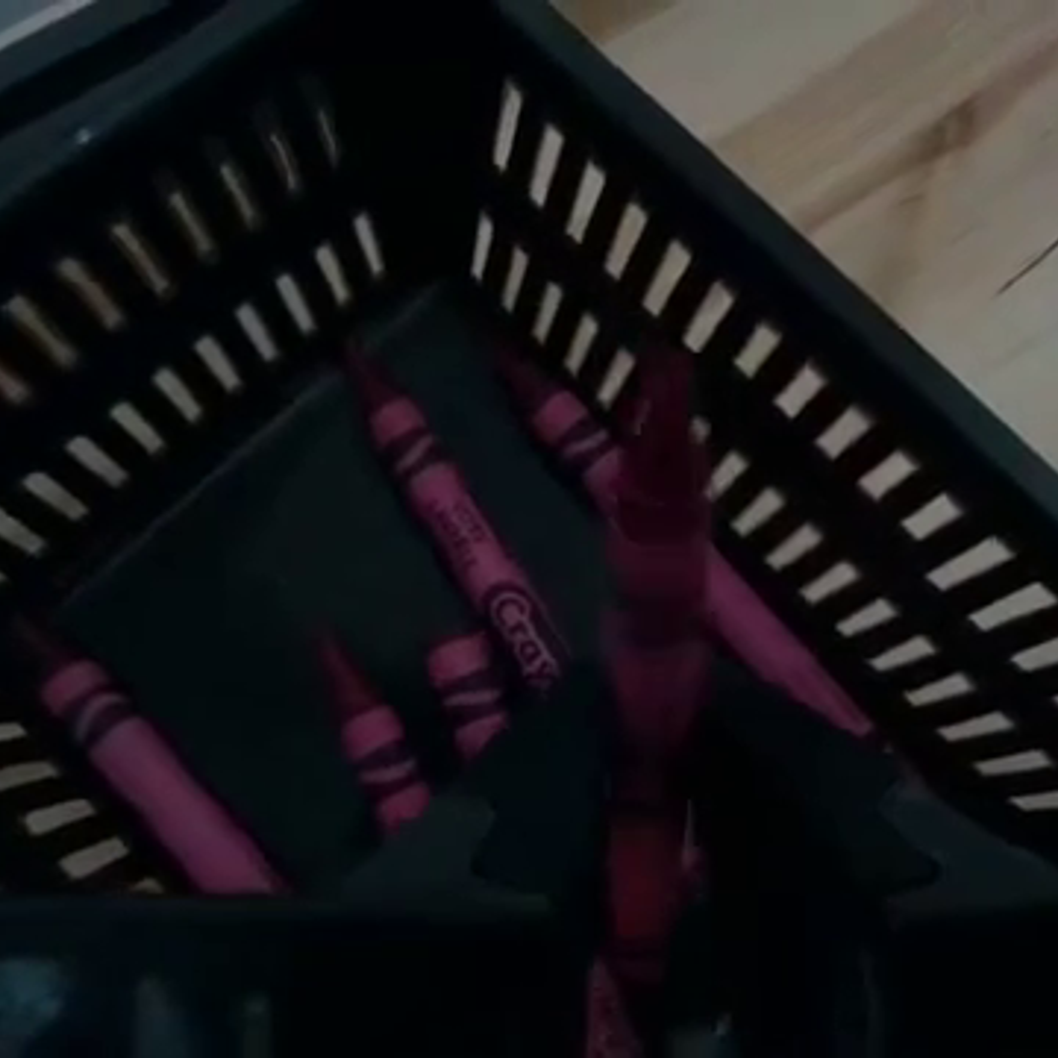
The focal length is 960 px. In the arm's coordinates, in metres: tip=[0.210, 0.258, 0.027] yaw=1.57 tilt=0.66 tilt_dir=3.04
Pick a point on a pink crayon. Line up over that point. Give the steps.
Pink crayon: at (462, 665)
Spot straight below the gripper: (631, 732)
Offset right in the picture ≈ -0.024 m
Offset up in the picture ≈ 0.008 m
Picture right, in the arm's axes = (cos(yaw), sin(yaw)) = (cos(1.57), sin(1.57)) = (0.001, 1.000)
Picture up, in the arm's axes = (-sin(yaw), cos(yaw)) = (-1.000, 0.001)
Move = offset right · picture right + offset up · picture up = -0.024 · (0.001, 1.000) + 0.008 · (-1.000, 0.001) = (-0.008, -0.024) m
New position = tip + move = (0.210, 0.258) + (-0.008, -0.024) = (0.202, 0.234) m
Length of the move = √((-0.008)² + (-0.024)²) = 0.025 m
Already lined up (within 0.02 m)? 0.025 ≥ 0.02, so no
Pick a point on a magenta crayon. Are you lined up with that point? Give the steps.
Magenta crayon: at (195, 827)
Spot straight below the gripper: (631, 732)
Offset right in the picture ≈ -0.057 m
Offset up in the picture ≈ -0.014 m
Picture right, in the arm's axes = (cos(yaw), sin(yaw)) = (cos(1.57), sin(1.57)) = (0.001, 1.000)
Picture up, in the arm's axes = (-sin(yaw), cos(yaw)) = (-1.000, 0.001)
Move = offset right · picture right + offset up · picture up = -0.057 · (0.001, 1.000) + (-0.014) · (-1.000, 0.001) = (0.014, -0.057) m
New position = tip + move = (0.210, 0.258) + (0.014, -0.057) = (0.224, 0.201) m
Length of the move = √(0.014² + (-0.057)²) = 0.059 m
Lined up (within 0.02 m)? 0.059 ≥ 0.02, so no
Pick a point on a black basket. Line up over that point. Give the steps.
Black basket: at (45, 436)
Spot straight below the gripper: (631, 732)
Offset right in the picture ≈ -0.075 m
Offset up in the picture ≈ 0.032 m
Picture right, in the arm's axes = (cos(yaw), sin(yaw)) = (cos(1.57), sin(1.57)) = (0.001, 1.000)
Picture up, in the arm's axes = (-sin(yaw), cos(yaw)) = (-1.000, 0.001)
Move = offset right · picture right + offset up · picture up = -0.075 · (0.001, 1.000) + 0.032 · (-1.000, 0.001) = (-0.032, -0.075) m
New position = tip + move = (0.210, 0.258) + (-0.032, -0.075) = (0.178, 0.183) m
Length of the move = √((-0.032)² + (-0.075)²) = 0.082 m
Already lined up (within 0.02 m)? 0.082 ≥ 0.02, so no
